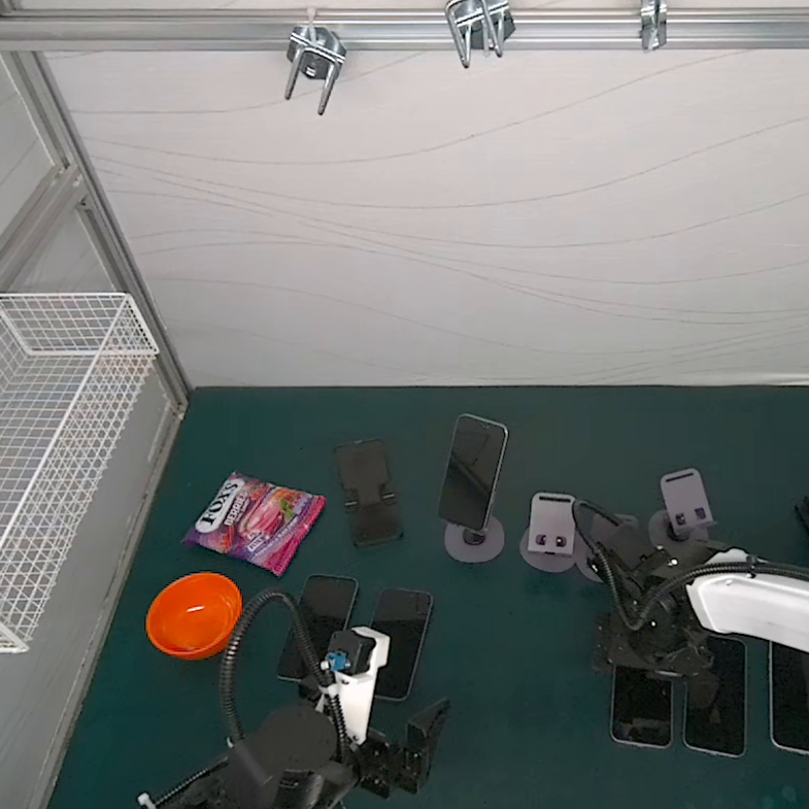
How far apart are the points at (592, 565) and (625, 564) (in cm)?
4.5
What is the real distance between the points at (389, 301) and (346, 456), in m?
0.28
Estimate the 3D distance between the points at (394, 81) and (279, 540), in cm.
59.9
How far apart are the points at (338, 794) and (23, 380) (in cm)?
55.1
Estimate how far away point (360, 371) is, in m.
1.23
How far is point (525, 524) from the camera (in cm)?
100.0
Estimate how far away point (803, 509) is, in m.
1.09
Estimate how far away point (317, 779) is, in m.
0.55
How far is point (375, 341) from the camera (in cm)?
120.2
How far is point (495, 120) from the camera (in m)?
0.93
